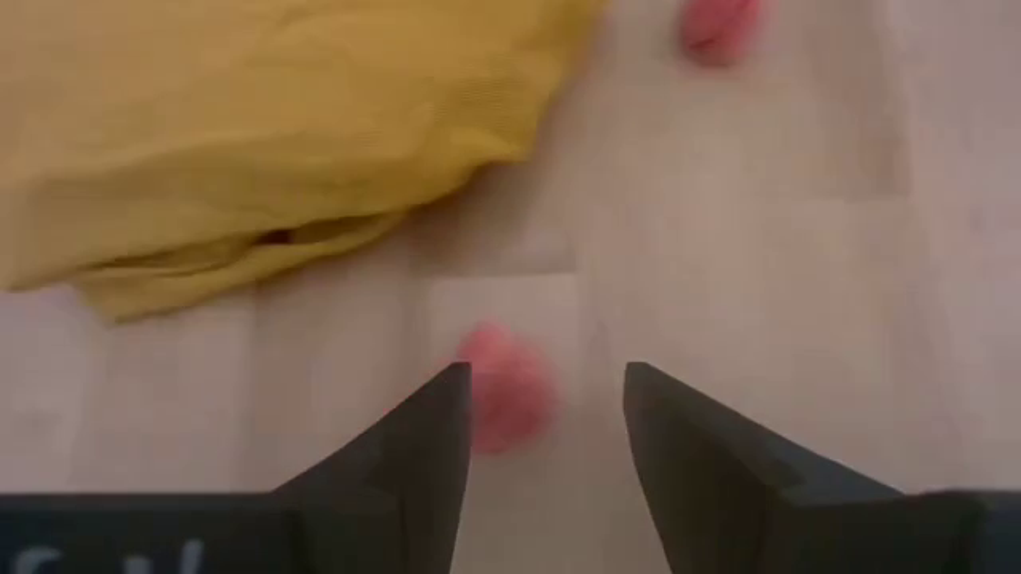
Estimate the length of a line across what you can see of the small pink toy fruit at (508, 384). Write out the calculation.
Real span ≈ 3.1 cm
Edges: (498, 326), (519, 444)
Span in pixels = √((519 − 498)² + (444 − 326)²) = 120 px
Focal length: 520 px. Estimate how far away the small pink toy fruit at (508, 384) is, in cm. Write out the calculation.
Distance = focal length × real span ÷ span in pixels = 520 × 3.1 ÷ 120 = 13.4 cm
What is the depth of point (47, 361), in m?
0.15
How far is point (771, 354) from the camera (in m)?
0.13
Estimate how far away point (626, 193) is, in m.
0.15
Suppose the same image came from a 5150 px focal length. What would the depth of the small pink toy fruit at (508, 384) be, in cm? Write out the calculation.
Distance = focal length × real span ÷ span in pixels = 5150 × 3.1 ÷ 120 = 133.0 cm
